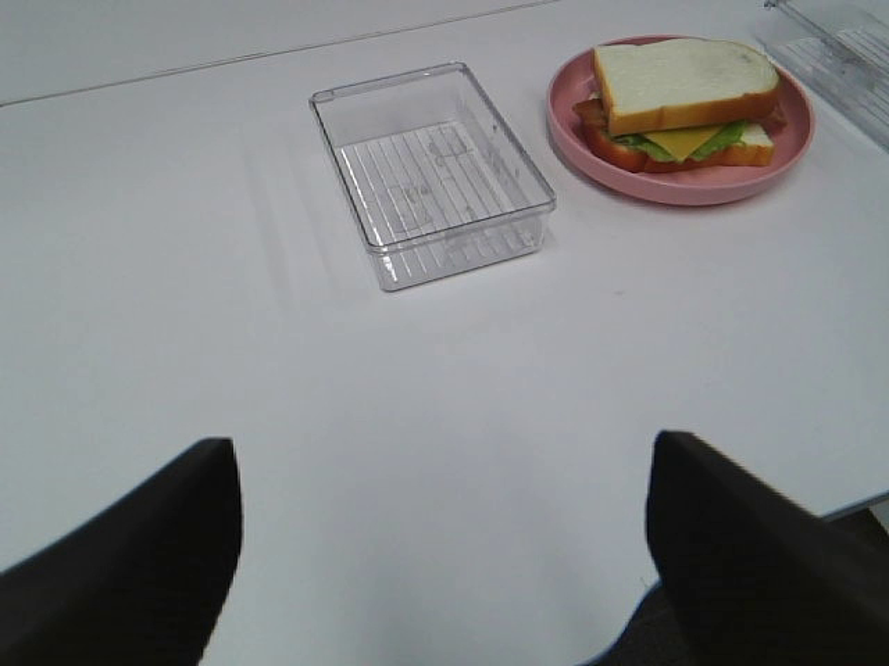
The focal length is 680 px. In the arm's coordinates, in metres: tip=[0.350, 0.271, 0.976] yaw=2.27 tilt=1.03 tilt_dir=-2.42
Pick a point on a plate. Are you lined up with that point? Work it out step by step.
Plate: at (709, 186)
Going straight down, the gripper lands: below the picture
Offset right in the picture ≈ 0.191 m
Offset up in the picture ≈ 0.324 m
Picture right, in the arm's axes = (cos(yaw), sin(yaw)) = (cos(2.27), sin(2.27)) = (-0.644, 0.765)
Picture up, in the arm's axes = (-sin(yaw), cos(yaw)) = (-0.765, -0.644)
Move = offset right · picture right + offset up · picture up = 0.191 · (-0.644, 0.765) + 0.324 · (-0.765, -0.644) = (-0.371, -0.063) m
Goal = tip + move = (0.350, 0.271) + (-0.371, -0.063) = (-0.021, 0.208) m
Length of the move = √((-0.371)² + (-0.063)²) = 0.376 m
Lined up (within 0.02 m)? 0.376 ≥ 0.02, so no
